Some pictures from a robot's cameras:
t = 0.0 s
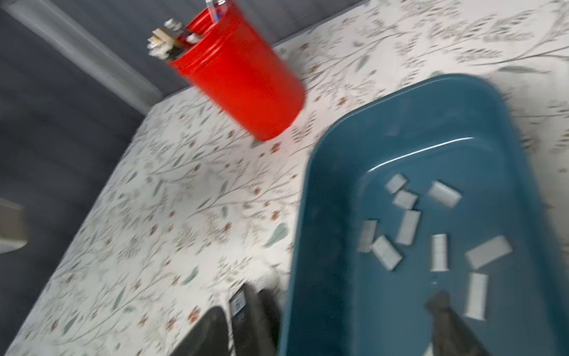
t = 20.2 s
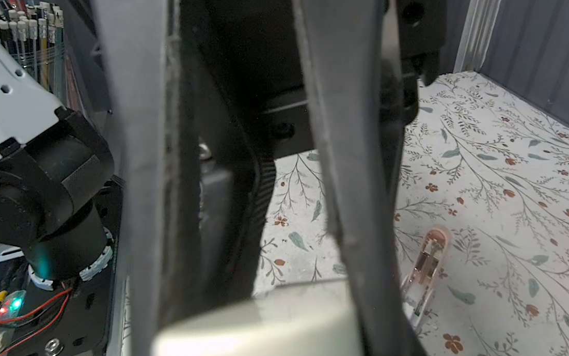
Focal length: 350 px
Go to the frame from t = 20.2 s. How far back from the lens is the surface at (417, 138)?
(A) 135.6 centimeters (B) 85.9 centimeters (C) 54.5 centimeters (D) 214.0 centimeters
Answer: C
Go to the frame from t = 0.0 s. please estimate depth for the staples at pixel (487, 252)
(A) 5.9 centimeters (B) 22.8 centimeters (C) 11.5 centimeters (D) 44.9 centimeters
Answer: B
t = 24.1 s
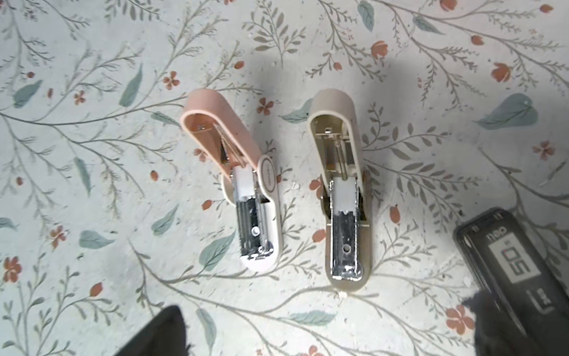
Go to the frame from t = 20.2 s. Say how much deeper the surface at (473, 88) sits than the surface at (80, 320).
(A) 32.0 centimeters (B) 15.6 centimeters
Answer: A
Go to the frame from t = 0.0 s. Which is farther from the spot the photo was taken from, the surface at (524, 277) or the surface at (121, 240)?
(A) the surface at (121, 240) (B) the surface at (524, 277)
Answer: A
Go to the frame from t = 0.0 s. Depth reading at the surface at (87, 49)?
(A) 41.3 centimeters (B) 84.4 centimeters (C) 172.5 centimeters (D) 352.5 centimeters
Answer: B
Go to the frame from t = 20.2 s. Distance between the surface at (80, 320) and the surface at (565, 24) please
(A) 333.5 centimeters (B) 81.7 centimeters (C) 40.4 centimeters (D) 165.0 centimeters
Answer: B
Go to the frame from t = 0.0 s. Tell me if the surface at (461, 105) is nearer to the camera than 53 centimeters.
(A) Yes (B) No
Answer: A
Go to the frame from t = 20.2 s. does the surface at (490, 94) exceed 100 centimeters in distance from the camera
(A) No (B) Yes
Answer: A
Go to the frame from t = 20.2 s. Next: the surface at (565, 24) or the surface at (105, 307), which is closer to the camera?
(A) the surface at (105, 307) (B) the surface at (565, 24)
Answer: A
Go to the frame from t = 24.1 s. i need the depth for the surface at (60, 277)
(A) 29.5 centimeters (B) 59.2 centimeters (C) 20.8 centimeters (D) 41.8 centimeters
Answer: A
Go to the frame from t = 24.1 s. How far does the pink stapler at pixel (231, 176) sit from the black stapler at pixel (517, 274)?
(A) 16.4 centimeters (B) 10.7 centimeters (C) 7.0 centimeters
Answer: A
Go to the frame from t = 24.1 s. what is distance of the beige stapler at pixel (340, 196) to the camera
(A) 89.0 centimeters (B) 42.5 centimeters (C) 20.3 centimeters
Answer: C
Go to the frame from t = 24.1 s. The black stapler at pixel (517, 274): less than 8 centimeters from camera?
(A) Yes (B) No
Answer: B
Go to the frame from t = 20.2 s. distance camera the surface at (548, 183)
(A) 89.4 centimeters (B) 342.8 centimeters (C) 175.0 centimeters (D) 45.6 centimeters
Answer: D
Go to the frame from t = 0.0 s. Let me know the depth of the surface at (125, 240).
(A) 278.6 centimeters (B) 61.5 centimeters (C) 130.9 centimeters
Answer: B
